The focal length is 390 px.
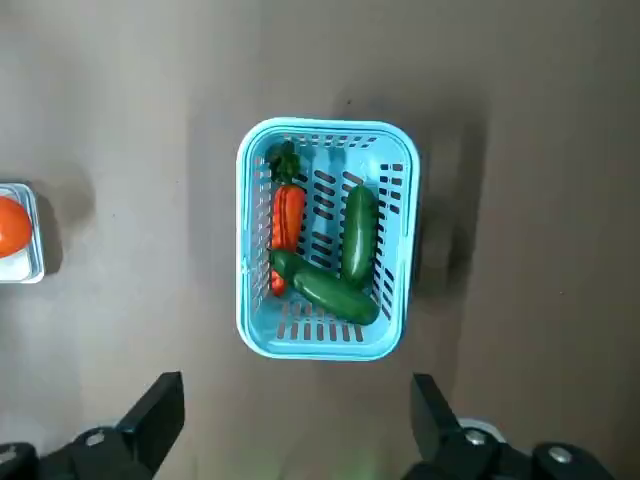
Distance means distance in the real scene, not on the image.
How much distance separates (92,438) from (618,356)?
780mm

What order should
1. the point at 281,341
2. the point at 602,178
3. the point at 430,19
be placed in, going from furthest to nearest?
the point at 602,178 → the point at 430,19 → the point at 281,341

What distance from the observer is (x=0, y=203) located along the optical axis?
1.625 feet

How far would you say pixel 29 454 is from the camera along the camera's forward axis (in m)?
0.099

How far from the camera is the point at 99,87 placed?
0.538 meters

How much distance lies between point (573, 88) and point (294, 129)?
0.423 metres

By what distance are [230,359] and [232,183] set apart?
0.282 meters

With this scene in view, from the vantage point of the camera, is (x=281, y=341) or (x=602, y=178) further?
(x=602, y=178)

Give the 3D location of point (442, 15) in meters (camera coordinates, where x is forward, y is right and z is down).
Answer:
(0.527, 0.166, -0.311)

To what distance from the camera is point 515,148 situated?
1.849ft

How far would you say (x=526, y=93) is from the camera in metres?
0.549

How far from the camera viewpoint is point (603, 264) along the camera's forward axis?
1.971ft

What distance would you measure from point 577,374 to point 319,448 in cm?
45.0

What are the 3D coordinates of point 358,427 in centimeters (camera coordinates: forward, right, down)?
(65.3, 6.3, 31.5)

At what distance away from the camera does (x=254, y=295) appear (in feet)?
1.592

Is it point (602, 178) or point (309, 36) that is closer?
point (309, 36)

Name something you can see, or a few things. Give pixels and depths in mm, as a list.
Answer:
- shopping basket (398, 244): 455 mm

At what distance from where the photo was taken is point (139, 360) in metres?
0.623
